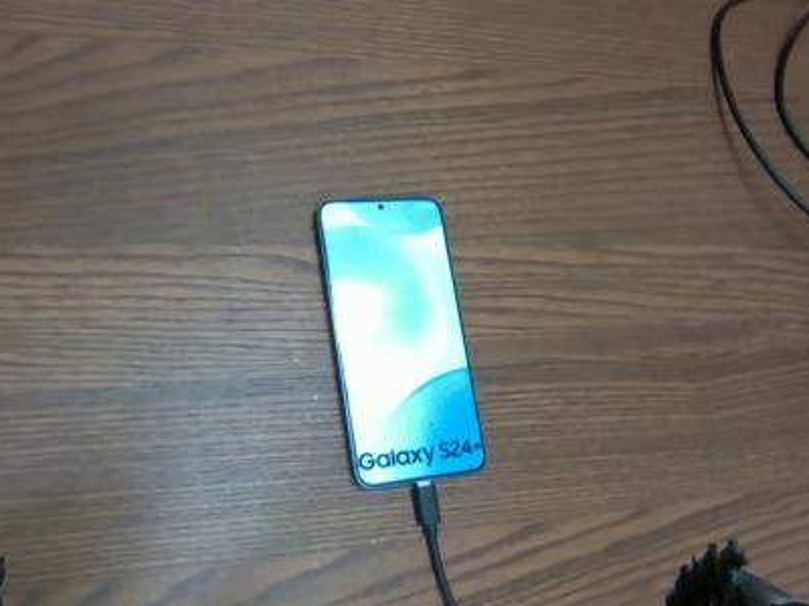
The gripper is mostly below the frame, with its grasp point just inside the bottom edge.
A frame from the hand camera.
Measured from the camera, the phone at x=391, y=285 is 36.4 cm away.
The lateral correction needed for the phone is to the right.
